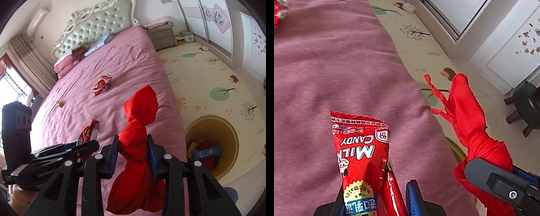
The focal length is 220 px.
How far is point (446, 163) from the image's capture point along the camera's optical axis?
0.213 meters

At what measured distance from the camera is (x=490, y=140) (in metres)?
0.150

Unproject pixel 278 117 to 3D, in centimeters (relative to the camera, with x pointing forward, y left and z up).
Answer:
(16.1, 10.9, -0.5)

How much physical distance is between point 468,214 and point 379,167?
0.133 meters

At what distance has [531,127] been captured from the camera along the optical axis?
1277 millimetres

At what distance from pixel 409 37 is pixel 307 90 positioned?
1245 millimetres

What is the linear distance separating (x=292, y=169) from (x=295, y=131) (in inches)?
1.35

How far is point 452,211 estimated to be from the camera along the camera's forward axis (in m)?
0.179

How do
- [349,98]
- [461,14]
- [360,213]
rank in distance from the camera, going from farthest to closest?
1. [461,14]
2. [349,98]
3. [360,213]

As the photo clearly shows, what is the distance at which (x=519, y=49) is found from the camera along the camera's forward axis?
1270 millimetres

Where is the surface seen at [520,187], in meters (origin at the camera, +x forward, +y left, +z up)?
(0.110, -0.070, -0.045)

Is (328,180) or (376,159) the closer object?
(376,159)

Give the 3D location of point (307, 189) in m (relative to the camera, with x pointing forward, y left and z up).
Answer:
(0.138, 0.073, -0.060)

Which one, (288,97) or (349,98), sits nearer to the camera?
(288,97)

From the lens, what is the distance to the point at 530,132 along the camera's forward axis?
1484mm

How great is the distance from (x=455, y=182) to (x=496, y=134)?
1.131 m

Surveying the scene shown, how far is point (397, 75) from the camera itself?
275 mm

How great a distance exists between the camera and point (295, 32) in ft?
0.766

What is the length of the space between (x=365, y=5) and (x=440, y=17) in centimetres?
126.5

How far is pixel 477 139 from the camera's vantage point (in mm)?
153

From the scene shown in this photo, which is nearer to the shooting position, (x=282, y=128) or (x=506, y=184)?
(x=506, y=184)

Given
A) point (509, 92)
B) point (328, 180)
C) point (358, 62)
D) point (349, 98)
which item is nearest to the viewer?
point (328, 180)
